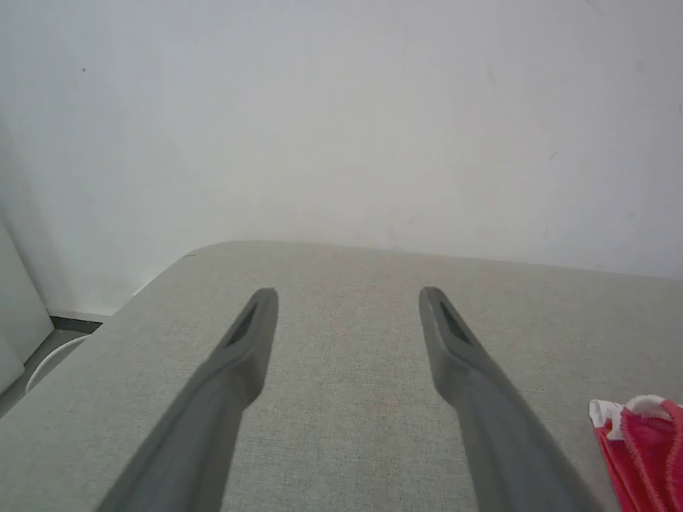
Between the point at (588, 92) and the point at (70, 140), the one closer to the camera is the point at (588, 92).
The range from the camera to the point at (362, 204) is 61.7 centimetres.
From where the picture was taken, the point at (463, 50) is about 47.3 centimetres away.
The distance from the point at (463, 50) to the point at (410, 173) is 19.2 centimetres.
The segment joining the point at (631, 48) and the point at (70, 140) has a length of 92.0 centimetres.
The distance between the lens and the point at (631, 48) is 43.3 centimetres.
